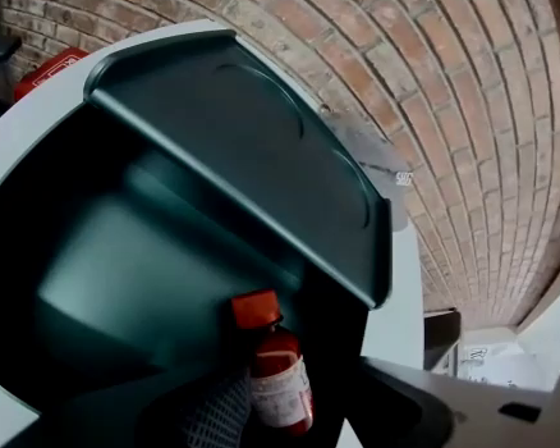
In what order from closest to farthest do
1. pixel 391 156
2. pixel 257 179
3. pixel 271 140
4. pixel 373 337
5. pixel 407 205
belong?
1. pixel 257 179
2. pixel 271 140
3. pixel 373 337
4. pixel 391 156
5. pixel 407 205

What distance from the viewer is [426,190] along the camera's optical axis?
479mm

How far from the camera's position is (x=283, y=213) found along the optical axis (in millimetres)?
114

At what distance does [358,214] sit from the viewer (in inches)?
6.91

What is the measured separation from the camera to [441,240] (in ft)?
1.98

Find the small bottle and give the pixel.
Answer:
(278, 378)

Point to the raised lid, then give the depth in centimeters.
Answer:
(260,152), 12.0 centimeters

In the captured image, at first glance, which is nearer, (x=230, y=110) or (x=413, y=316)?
(x=230, y=110)

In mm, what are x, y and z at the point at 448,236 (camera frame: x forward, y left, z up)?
(579, -629, -19)

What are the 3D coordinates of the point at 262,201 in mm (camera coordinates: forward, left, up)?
(107, 9, 12)

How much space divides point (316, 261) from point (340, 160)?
4.70 inches

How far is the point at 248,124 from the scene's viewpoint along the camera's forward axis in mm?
123

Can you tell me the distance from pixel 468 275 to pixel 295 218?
46.18 inches

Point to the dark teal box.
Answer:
(105, 293)

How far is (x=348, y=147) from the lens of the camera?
0.32 metres

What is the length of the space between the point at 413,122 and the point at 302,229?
43.8 cm

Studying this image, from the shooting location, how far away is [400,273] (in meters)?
0.39

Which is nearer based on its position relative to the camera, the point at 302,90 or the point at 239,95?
the point at 239,95

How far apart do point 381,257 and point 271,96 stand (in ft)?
0.57

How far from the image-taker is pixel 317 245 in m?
0.12
